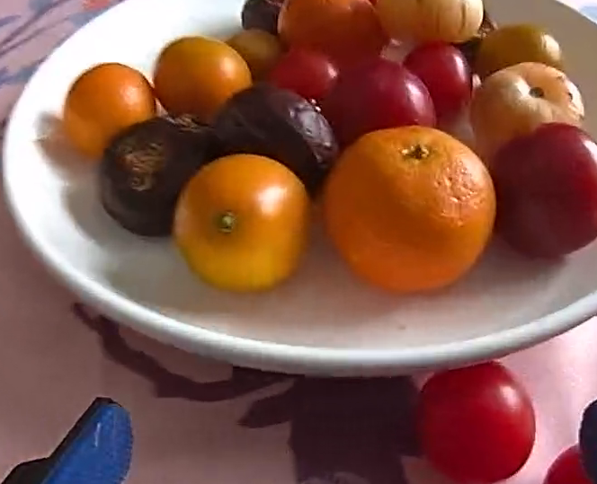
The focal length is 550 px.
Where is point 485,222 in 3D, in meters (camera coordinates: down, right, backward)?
(-0.005, 0.047, -0.135)

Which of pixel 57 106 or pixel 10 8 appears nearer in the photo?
pixel 57 106

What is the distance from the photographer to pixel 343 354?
0.110 m

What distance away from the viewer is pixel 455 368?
12.0cm

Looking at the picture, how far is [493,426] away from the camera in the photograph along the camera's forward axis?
0.112 metres

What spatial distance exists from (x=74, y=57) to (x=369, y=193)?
0.158 meters

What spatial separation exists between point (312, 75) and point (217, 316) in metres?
0.096

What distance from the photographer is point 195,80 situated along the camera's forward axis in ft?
0.623

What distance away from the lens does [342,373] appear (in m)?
0.111

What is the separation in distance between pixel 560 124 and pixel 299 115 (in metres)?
0.075

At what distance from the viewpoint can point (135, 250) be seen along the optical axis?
0.166m

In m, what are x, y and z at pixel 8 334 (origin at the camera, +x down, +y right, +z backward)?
(0.029, -0.094, -0.160)

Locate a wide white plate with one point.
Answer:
[75, 234]

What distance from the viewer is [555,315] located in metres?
0.112

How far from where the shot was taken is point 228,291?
15.5cm

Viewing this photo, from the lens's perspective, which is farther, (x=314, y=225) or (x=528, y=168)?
(x=314, y=225)

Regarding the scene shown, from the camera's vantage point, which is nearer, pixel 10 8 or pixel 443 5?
pixel 443 5

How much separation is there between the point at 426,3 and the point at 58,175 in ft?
0.473
